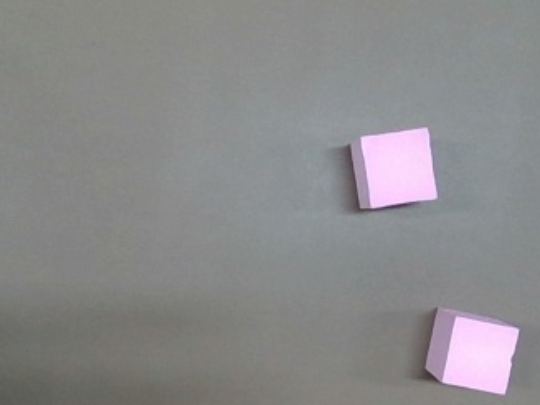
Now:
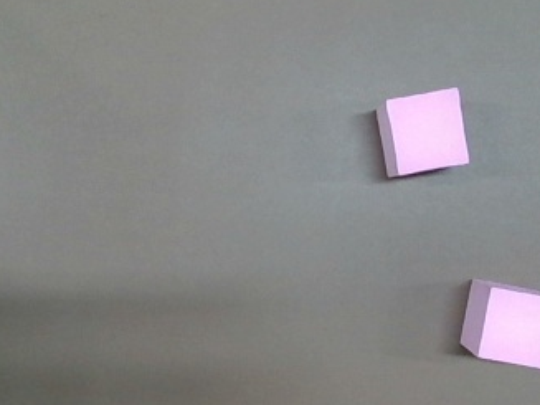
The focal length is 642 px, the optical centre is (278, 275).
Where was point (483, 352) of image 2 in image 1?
[446, 378]
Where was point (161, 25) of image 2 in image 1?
[146, 56]
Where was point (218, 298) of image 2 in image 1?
[194, 320]
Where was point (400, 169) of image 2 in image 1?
[372, 202]
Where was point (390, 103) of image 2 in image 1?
[364, 140]
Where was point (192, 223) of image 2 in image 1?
[171, 248]
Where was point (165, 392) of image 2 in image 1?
out of view
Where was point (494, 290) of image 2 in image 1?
[458, 318]
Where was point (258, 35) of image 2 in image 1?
[240, 70]
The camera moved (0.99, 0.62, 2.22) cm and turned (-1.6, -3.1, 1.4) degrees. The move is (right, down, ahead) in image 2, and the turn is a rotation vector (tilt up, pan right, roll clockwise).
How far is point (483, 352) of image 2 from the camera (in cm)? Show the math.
Match in image 1: (446, 378)
Lens distortion: small
Without the rotation = (446, 378) rotated by (1.6, 3.1, -1.4) degrees = (485, 357)
Parallax in y = 357 - 352 = 5 px, too small to triangulate
Estimated depth ≈ 54.5 cm
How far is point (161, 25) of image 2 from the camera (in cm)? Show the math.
Match in image 1: (146, 56)
Lens distortion: small
Without the rotation = (146, 56) rotated by (1.6, 3.1, -1.4) degrees = (175, 41)
Parallax in y = 41 - 25 = 16 px
Pixels from centre = 41 - 275 = -234 px
Depth = (focal length * move down - pixels from centre * move ahead) / parallax = (642 * 0.62 - (-234) * 2.22) / 16 = (398.04 - (-519.48)) / 16 = 917.52 / 16 = 57.3 cm
